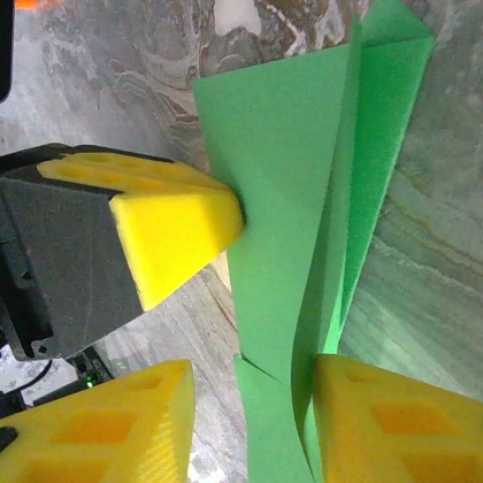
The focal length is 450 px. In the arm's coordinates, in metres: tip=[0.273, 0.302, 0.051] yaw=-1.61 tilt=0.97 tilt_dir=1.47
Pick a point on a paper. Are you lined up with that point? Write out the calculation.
Paper: at (305, 129)
Where the gripper would land if it went straight down: (334, 335)
Error right in the image ≈ -0.023 m
Error up in the image ≈ 0.044 m
Image right, in the arm's axes = (cos(yaw), sin(yaw)) = (cos(-1.61), sin(-1.61)) = (-0.039, -0.999)
Image up, in the arm's axes = (-sin(yaw), cos(yaw)) = (0.999, -0.039)
Move = error right × image right + error up × image up = -0.023 × (-0.039, -0.999) + 0.044 × (0.999, -0.039) = (0.045, 0.021) m
New position = tip + move = (0.273, 0.302) + (0.045, 0.021) = (0.318, 0.323) m
Length of the move = √(0.045² + 0.021²) = 0.050 m
Lined up (within 0.02 m)? 0.050 ≥ 0.02, so no
